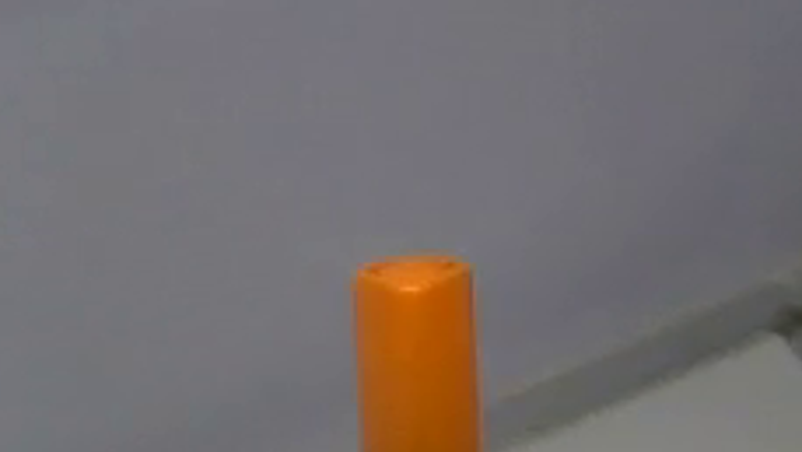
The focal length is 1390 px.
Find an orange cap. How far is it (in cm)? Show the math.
Position in the image: (415, 397)
Edge pixels: (361, 416), (480, 410)
Apparent span = √((480 - 361)² + (416 - 410)²) = 119 px
True span ≈ 1.2 cm
Depth = focal length × true span / apparent span = 1390 × 1.2 / 119 = 14.0 cm
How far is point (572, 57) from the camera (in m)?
0.471
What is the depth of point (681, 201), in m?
0.534
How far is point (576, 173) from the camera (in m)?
0.504
